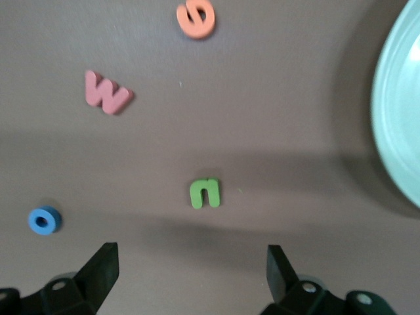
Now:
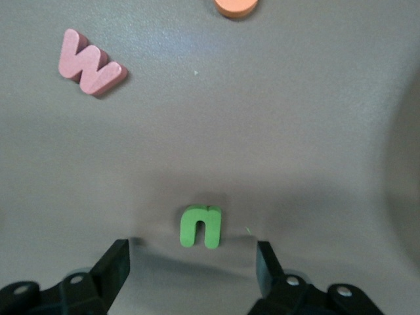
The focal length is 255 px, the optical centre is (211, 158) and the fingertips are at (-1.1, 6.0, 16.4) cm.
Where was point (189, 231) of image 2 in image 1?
[197, 198]
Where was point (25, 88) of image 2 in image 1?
[65, 117]
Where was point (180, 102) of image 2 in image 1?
[173, 106]
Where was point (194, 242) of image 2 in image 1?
[202, 204]
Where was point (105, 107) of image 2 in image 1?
[122, 120]
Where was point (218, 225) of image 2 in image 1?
[217, 190]
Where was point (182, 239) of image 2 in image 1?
[193, 204]
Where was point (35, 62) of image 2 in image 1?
[69, 98]
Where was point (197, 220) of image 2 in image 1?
[201, 188]
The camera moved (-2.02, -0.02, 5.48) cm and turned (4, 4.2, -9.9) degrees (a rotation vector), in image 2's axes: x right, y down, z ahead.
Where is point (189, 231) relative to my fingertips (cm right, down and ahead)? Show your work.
Match in image 1: (197, 198)
Lens distortion: small
With the camera's turn undone = (197, 198) rotated by (-4, -4.2, 9.9) degrees = (170, 212)
Shift in x = 170 - 189 = -19 px
Pixels from centre = 170 - 211 = -41 px
Depth = (focal length * move right - pixels from centre * move ahead) / shift = (255 * (-2.02) - (-41) * 5.48) / (-19) = (-515.1 - (-224.68)) / (-19) = -290.42 / (-19) = 15.3 cm
Right of the camera = (x - centre x) * depth / focal length = (189 - 211) * 15.3 / 255 = -1.3 cm
Down from the camera = (y - centre y) * depth / focal length = (231 - 158) * 15.3 / 255 = 4.4 cm
Offset = (right, down, depth) - fingertips = (-1.3, 4.4, 15.3) - (-1.1, 6.0, 16.4) = (-0.2, -1.6, -1.1) cm
Would closing now pinch that exact spot? maybe
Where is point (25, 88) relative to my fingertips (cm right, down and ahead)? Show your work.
Match in image 1: (65, 117)
Lens distortion: small
With the camera's turn undone = (65, 117) rotated by (-4, -4.2, 9.9) degrees = (49, 107)
Shift in x = 49 - 25 = 24 px
Pixels from centre = 49 - 211 = -162 px
Depth = (focal length * move right - pixels from centre * move ahead) / shift = (255 * (-2.02) - (-162) * 5.48) / 24 = (-515.1 - (-887.76)) / 24 = 372.66 / 24 = 15.5 cm
Right of the camera ~ -11.5 cm
Down from the camera ~ -4.3 cm
Offset = (right, down, depth) - fingertips = (-11.5, -4.3, 15.5) - (-1.1, 6.0, 16.4) = (-10.4, -10.3, -0.9) cm
Would closing now pinch that exact spot? no
